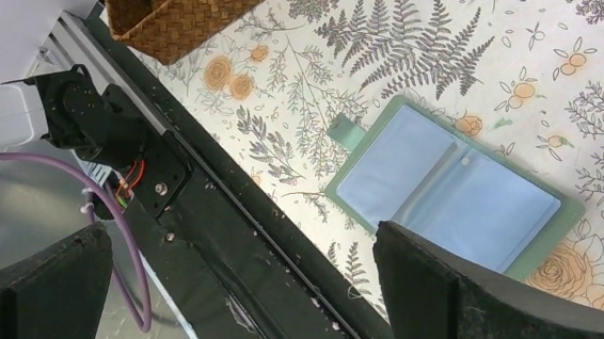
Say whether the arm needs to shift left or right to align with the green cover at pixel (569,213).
I'd say right.
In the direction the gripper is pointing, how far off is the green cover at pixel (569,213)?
Looks like 9.2 centimeters.
